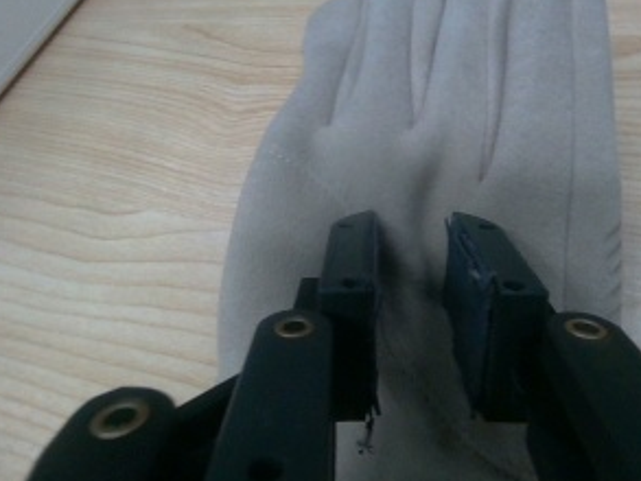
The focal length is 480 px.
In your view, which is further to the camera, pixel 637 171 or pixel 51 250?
pixel 51 250

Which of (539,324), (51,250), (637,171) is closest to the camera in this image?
(539,324)

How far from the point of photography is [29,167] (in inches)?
7.90

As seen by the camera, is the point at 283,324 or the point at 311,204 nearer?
the point at 283,324

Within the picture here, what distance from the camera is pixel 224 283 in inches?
5.48

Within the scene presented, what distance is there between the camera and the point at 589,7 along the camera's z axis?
15.3 cm

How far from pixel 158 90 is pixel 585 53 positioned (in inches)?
6.44

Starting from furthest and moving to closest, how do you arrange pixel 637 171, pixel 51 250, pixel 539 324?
pixel 51 250
pixel 637 171
pixel 539 324

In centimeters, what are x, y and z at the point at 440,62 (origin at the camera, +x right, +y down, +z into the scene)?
(4.2, -6.1, 15.9)

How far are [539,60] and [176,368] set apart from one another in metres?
0.147

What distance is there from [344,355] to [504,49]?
0.429 feet

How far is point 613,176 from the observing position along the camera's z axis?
0.386ft

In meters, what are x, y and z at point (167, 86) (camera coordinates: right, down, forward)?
(-0.063, -0.064, 0.203)

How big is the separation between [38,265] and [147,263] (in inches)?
1.69

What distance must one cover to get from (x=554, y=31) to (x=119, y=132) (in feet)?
0.550

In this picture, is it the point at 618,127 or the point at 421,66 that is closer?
the point at 618,127

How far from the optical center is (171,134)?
188 mm

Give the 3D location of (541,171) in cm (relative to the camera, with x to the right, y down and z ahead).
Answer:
(6.0, -1.9, 12.4)

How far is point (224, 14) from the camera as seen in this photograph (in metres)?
0.219

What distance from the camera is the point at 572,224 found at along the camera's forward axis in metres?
0.113

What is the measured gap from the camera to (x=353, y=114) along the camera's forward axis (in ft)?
0.535

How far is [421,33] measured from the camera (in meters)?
0.166

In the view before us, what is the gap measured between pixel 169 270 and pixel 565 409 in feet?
0.417
